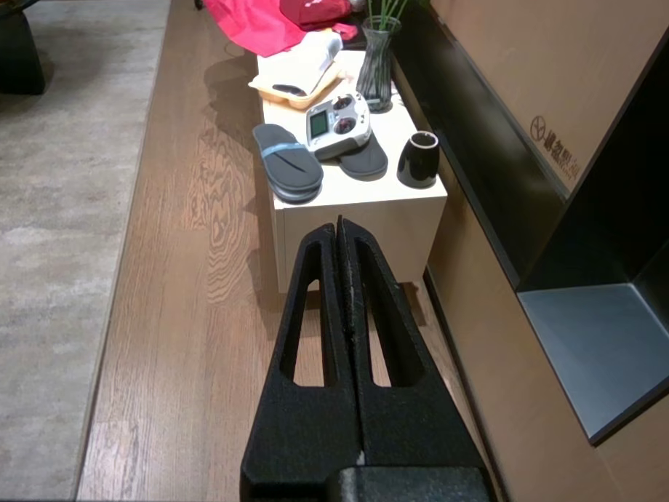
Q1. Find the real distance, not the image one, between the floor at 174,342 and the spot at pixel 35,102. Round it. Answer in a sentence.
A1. From the floor at 174,342 to the spot at pixel 35,102 it is 56 inches.

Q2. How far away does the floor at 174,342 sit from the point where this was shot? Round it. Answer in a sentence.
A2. As far as I can tell, the floor at 174,342 is 47 inches from the camera.

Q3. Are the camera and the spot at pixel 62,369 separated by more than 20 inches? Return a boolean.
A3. true

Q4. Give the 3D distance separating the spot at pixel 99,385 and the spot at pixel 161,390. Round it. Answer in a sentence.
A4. The distance separating the spot at pixel 99,385 and the spot at pixel 161,390 is roughly 6 inches.

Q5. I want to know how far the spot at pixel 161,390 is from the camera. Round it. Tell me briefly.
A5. The spot at pixel 161,390 sits 44 inches from the camera.

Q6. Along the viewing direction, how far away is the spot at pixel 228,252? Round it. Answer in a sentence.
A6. From the viewpoint of this photo, the spot at pixel 228,252 is 56 inches away.

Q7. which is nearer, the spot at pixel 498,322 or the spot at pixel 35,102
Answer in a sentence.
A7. Between the spot at pixel 498,322 and the spot at pixel 35,102, the one closer to the camera is the spot at pixel 498,322.

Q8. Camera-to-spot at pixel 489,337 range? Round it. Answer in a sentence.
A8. In camera coordinates, the spot at pixel 489,337 has a depth of 41 inches.

